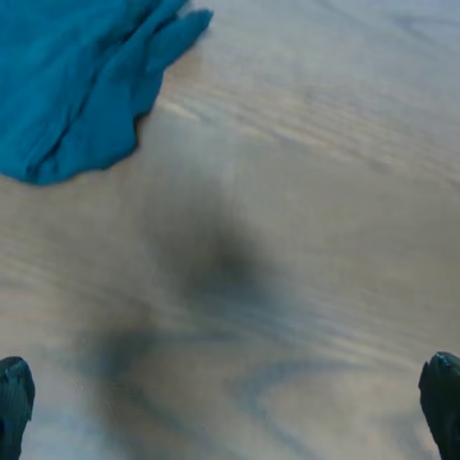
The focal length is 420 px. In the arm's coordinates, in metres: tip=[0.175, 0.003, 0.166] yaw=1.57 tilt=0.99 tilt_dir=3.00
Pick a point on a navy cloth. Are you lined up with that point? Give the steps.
Navy cloth: at (24, 76)
Going straight down, the gripper lands at: (162, 432)
Error right in the image: about -0.127 m
Error up in the image: about 0.238 m
Image right, in the arm's axes = (cos(yaw), sin(yaw)) = (cos(1.57), sin(1.57)) = (0.001, 1.000)
Image up, in the arm's axes = (-sin(yaw), cos(yaw)) = (-1.000, 0.001)
Move = error right * image right + error up * image up = -0.127 * (0.001, 1.000) + 0.238 * (-1.000, 0.001) = (-0.238, -0.127) m
Goal = tip + move = (0.175, 0.003) + (-0.238, -0.127) = (-0.063, -0.124) m
Distance to move = sqrt((-0.238)^2 + (-0.127)^2) = 0.270 m
Lined up (within 0.02 m)? 0.270 >= 0.02, so no
